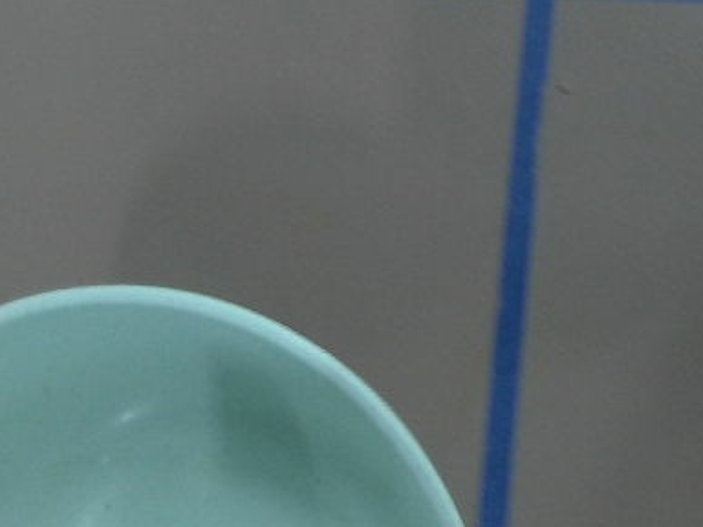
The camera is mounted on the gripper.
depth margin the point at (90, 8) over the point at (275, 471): 15 cm
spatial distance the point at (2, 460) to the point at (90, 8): 21 cm
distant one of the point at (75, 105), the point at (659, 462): The point at (75, 105)
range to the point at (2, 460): 19 cm
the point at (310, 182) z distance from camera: 31 cm
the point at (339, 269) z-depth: 31 cm
